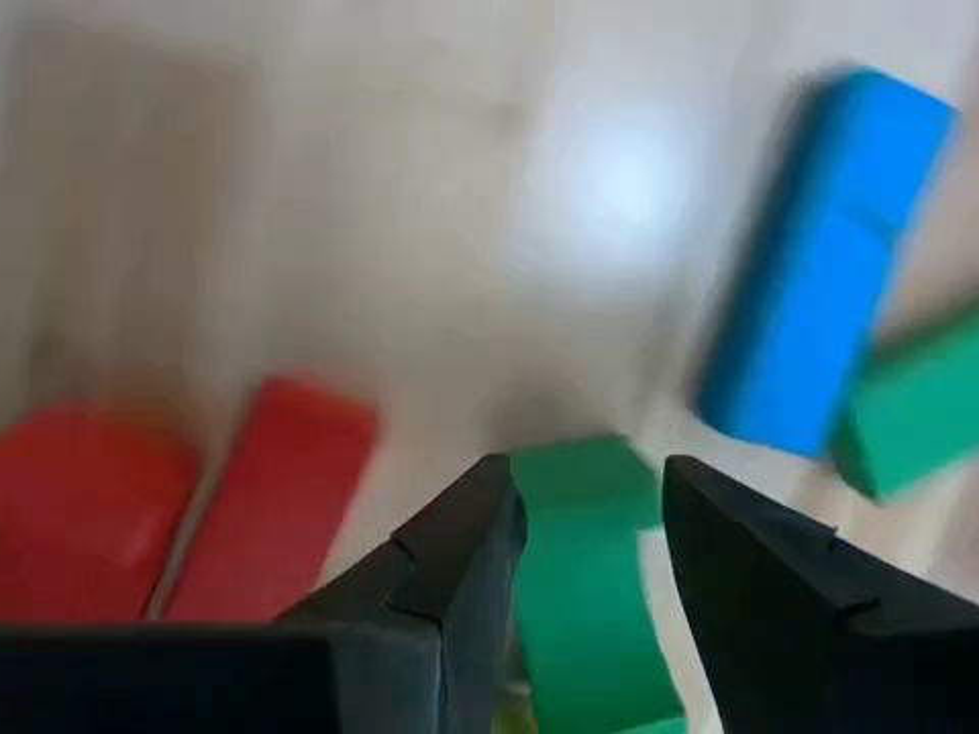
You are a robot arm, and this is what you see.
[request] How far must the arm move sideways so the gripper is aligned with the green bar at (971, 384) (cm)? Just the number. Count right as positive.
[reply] 8.4
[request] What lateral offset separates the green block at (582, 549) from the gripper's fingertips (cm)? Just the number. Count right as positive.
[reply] -0.2
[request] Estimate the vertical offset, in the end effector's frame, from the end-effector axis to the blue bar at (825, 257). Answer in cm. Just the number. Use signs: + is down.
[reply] -3.1
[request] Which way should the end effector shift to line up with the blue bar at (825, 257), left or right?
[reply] right
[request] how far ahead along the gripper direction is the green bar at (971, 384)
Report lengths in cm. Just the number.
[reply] 3.5
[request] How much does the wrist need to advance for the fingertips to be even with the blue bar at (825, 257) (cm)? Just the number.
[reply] 3.2
